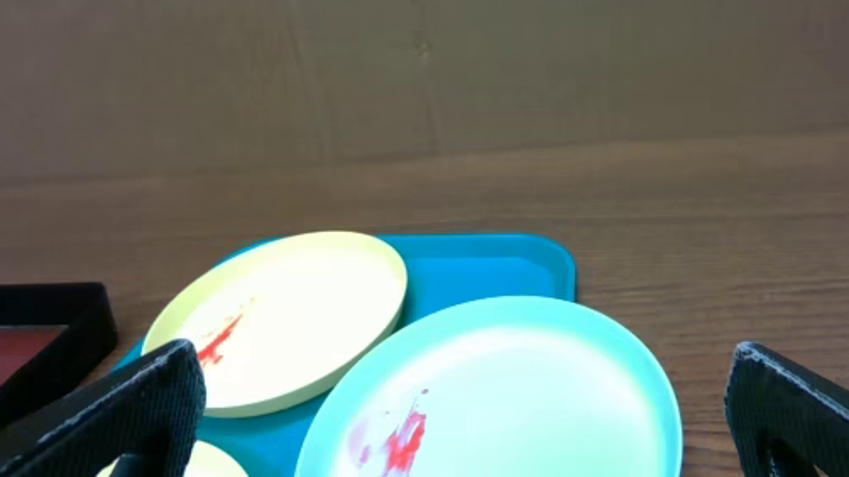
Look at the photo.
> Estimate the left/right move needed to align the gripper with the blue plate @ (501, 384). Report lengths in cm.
2.1 to the right
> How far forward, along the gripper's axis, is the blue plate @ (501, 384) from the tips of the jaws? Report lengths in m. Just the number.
0.159
